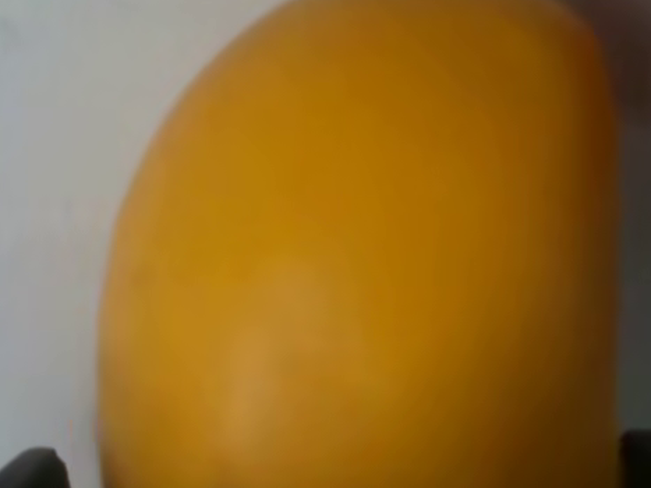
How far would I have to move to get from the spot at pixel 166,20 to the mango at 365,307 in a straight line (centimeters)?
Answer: 5.6
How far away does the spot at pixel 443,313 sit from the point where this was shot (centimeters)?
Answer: 7.9
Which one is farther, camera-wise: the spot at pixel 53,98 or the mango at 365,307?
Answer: spot at pixel 53,98
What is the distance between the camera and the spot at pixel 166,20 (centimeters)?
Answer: 11.5
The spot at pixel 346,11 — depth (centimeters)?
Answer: 9.0
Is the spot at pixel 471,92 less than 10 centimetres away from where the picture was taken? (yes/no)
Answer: yes
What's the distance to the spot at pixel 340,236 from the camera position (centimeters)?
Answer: 8.0
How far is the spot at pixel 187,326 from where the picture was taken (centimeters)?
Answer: 8.5
